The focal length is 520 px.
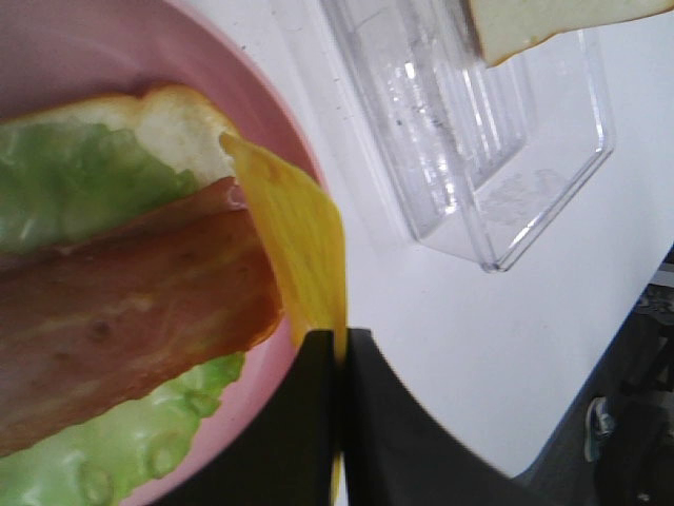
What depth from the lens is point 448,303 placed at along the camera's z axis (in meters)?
0.303

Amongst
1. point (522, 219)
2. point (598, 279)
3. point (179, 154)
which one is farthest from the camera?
point (598, 279)

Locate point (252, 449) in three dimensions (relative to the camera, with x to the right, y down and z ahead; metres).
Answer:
(-0.011, 0.030, 0.072)

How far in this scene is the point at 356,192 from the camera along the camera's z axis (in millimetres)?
249

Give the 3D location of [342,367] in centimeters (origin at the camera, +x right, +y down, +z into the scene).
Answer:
(0.2, 2.7, 10.2)

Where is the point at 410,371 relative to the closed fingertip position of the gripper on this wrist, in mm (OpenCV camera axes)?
(42, 46, 167)

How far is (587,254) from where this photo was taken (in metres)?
0.412

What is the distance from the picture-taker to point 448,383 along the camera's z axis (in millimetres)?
311

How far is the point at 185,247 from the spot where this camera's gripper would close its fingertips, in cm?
6.2

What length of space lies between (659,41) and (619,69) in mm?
86

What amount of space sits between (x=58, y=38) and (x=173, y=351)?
99 mm

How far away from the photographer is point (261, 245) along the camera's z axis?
16.8 centimetres

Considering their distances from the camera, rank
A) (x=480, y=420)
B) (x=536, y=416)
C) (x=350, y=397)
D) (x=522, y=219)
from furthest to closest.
(x=536, y=416) > (x=480, y=420) > (x=522, y=219) > (x=350, y=397)

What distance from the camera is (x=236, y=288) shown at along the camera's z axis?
0.540ft

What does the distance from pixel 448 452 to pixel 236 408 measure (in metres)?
0.149

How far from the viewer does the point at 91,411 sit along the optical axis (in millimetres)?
145

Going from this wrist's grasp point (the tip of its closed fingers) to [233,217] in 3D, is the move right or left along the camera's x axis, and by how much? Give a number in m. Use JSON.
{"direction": "left", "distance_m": 0.032}

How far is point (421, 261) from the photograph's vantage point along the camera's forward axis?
11.23 inches

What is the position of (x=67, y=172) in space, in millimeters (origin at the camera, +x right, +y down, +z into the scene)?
(-72, -15, 141)

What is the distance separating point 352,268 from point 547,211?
0.347 feet

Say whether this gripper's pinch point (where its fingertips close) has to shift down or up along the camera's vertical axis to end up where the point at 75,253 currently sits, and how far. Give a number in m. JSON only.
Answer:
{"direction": "up", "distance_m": 0.025}

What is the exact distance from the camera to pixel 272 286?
0.172 metres

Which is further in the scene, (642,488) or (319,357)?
(642,488)

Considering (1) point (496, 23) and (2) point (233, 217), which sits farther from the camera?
(1) point (496, 23)

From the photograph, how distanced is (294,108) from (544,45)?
17.5cm

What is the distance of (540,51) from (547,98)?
0.031 meters
